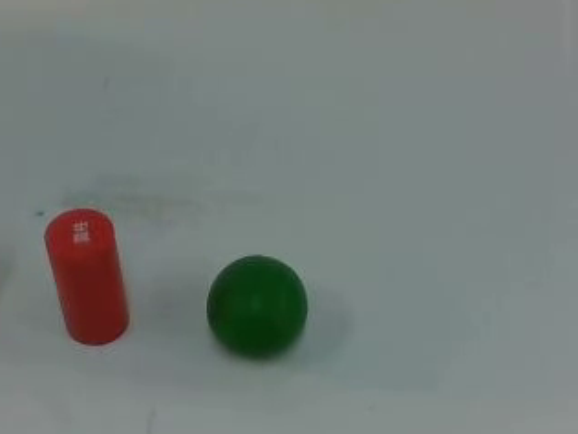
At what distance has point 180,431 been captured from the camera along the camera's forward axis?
452 millimetres

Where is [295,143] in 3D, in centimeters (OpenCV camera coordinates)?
(0.3, -3.8, 58.0)

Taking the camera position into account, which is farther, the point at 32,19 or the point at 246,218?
the point at 32,19

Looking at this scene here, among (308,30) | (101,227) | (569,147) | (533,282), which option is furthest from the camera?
(308,30)

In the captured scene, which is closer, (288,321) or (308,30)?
(288,321)

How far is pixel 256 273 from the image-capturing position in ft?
1.526

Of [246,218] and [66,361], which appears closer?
[66,361]

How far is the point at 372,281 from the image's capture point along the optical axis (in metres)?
0.513

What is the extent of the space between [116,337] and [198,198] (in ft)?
0.311

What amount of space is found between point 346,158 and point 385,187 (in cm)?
2.8

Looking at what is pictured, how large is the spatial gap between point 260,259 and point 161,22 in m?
0.225

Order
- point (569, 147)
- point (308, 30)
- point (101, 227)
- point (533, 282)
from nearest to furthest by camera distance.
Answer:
1. point (101, 227)
2. point (533, 282)
3. point (569, 147)
4. point (308, 30)

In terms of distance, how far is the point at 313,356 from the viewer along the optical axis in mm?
482

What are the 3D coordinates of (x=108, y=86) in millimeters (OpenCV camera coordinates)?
(-98, -70, 609)

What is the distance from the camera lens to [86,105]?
0.597m

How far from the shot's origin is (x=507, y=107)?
60.3 centimetres

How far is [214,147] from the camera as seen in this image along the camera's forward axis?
57.6cm

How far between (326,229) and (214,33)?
0.165 meters

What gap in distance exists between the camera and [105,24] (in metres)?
0.648

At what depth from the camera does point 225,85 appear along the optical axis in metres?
0.612

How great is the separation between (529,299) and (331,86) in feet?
0.565

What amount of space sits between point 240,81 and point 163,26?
0.217 ft

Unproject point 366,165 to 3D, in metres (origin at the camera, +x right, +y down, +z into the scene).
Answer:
(0.039, -0.026, 0.569)
